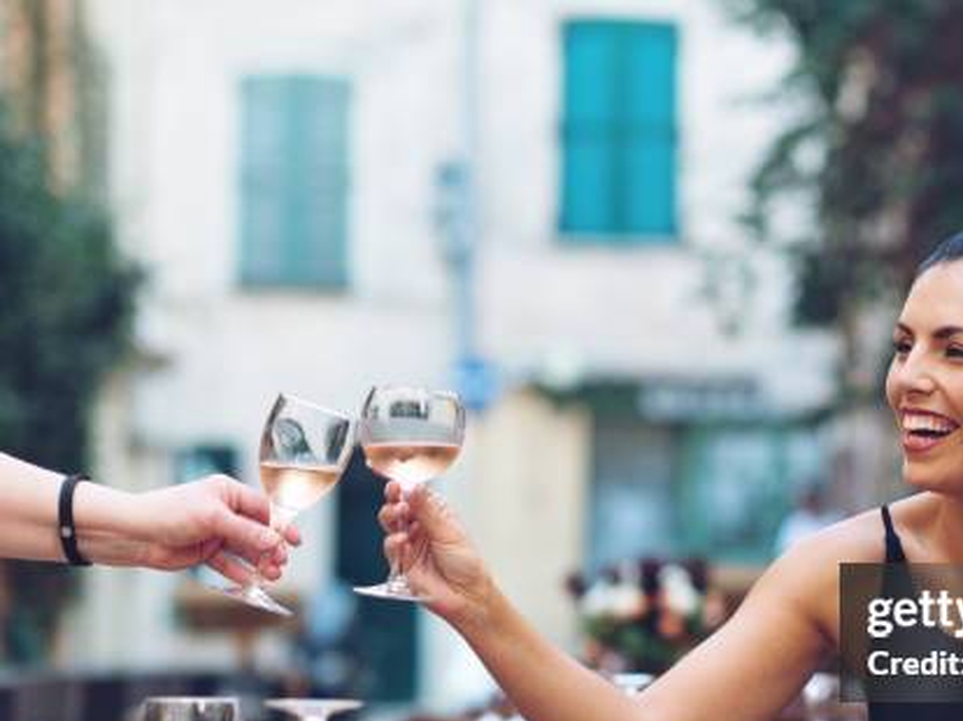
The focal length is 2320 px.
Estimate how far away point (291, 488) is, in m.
2.734
